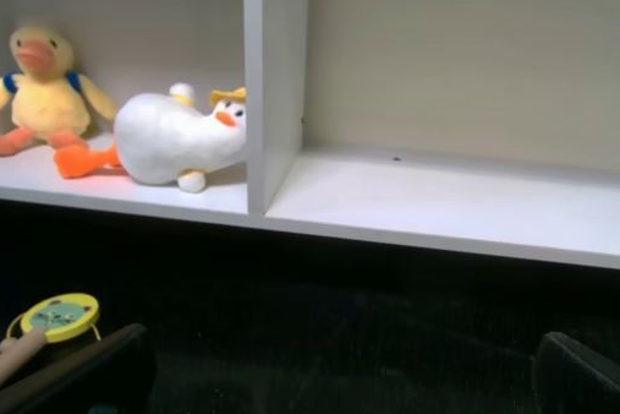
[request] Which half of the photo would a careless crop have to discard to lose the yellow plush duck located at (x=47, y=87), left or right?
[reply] left
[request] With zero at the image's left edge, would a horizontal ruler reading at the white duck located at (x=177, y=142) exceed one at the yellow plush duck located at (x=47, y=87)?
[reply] yes
